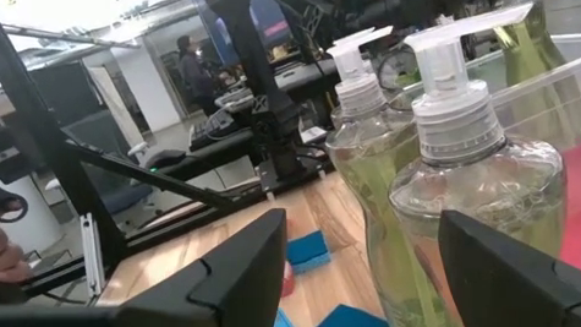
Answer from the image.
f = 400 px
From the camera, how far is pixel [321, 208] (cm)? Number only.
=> 65.8
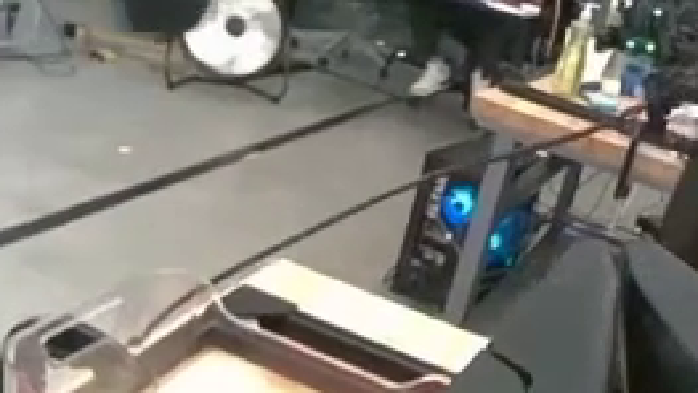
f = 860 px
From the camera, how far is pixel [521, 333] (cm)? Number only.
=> 7.8
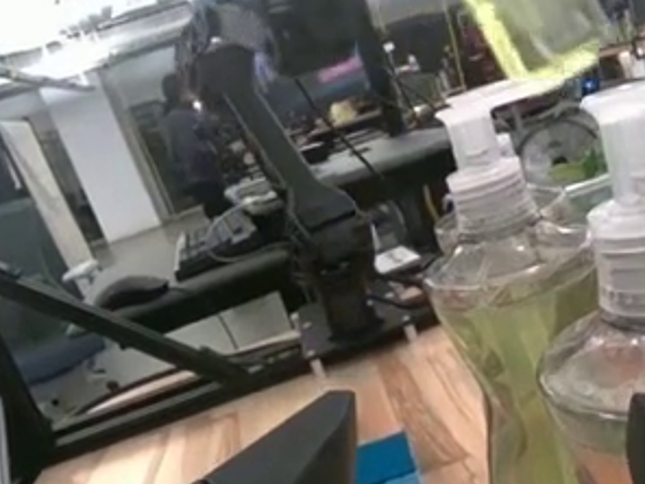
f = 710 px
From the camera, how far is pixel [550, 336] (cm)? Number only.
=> 22.5
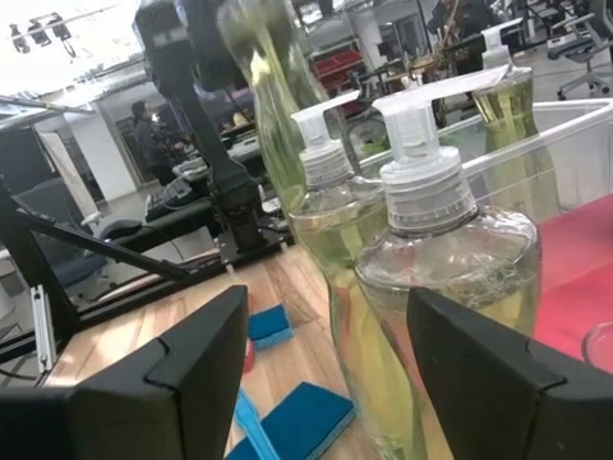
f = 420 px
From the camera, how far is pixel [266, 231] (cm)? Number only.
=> 84.4
